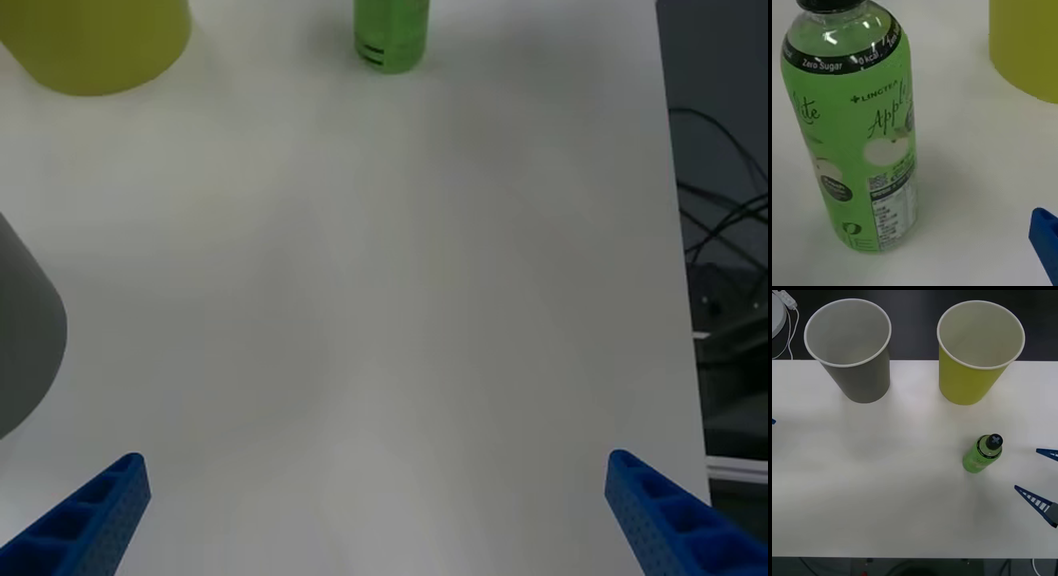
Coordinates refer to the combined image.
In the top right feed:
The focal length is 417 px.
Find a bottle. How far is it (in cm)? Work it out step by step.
Location: (852, 112)
Opposite edges: (789, 95), (912, 88)
Size in the image = √((912 - 789)² + (95 - 88)²) = 123 px
Physical size ≈ 5.9 cm
Depth = focal length × physical size / size in the image = 417 × 5.9 / 123 = 20.0 cm
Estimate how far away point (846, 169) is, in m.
0.22
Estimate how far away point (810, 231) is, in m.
0.30
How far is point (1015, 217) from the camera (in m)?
0.30
